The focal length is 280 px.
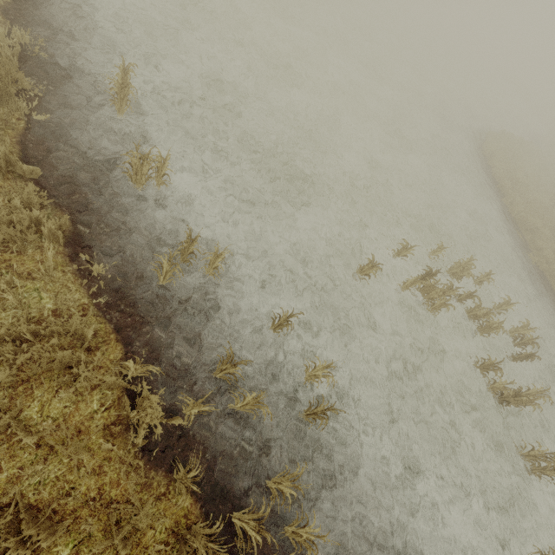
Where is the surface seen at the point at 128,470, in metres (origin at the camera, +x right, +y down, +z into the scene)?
(-1.50, 1.95, 2.81)

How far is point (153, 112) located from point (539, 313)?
12.9 meters

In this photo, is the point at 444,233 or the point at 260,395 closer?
the point at 260,395

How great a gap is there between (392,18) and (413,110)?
64.5ft

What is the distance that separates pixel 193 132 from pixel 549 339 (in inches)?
474

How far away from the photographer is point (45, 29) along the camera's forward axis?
5074 millimetres

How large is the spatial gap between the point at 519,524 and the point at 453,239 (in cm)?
738

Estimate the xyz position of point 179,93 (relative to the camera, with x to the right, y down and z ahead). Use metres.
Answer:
(-2.20, -4.15, 6.25)

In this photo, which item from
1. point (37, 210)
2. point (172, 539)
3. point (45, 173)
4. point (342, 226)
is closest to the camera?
point (172, 539)

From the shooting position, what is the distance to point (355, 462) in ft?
13.5

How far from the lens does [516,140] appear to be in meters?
20.0

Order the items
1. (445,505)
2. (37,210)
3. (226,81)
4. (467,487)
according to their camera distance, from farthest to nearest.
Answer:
(226,81) → (467,487) → (445,505) → (37,210)

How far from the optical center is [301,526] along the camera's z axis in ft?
11.0

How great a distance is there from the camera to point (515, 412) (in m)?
6.57

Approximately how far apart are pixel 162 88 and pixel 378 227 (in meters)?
6.19

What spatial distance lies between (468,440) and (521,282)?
7413mm

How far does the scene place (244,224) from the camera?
17.5 feet

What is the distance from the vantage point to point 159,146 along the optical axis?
516cm

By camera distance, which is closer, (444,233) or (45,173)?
(45,173)

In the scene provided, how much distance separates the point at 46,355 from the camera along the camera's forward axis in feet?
8.41

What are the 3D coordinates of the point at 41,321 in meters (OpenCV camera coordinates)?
(-2.58, 0.48, 3.04)

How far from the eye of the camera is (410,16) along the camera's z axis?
108 ft

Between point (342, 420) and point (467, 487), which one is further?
point (467, 487)
